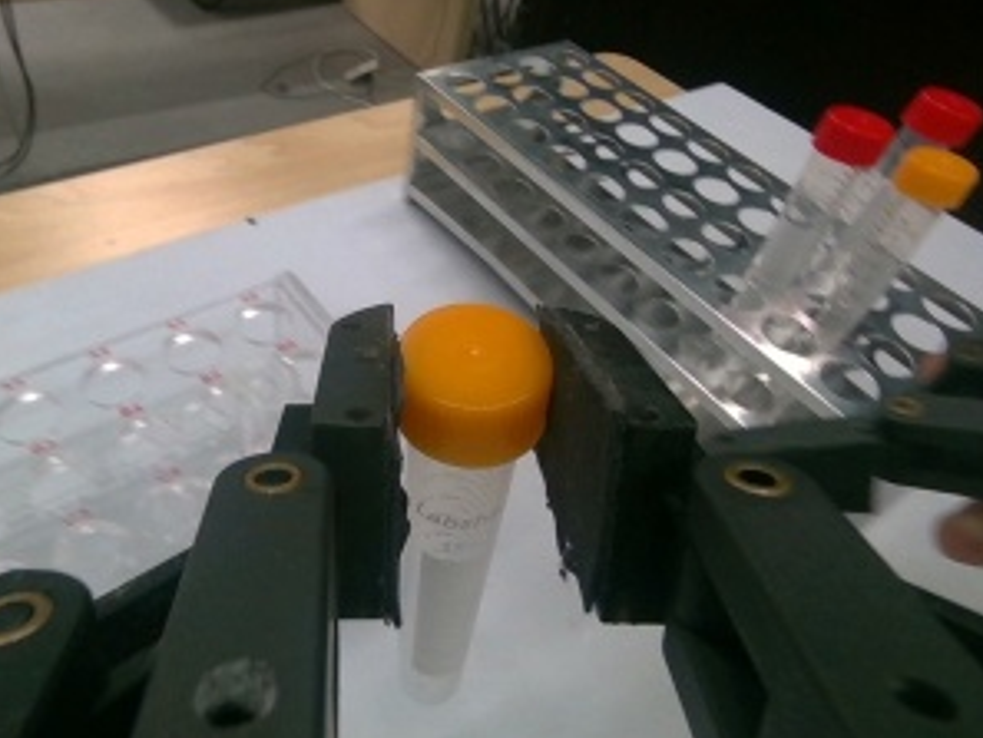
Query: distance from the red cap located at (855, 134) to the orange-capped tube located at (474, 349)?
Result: 194mm
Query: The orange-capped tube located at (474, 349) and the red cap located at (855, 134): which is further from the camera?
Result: The red cap
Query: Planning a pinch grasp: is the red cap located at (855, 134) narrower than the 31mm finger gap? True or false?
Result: True
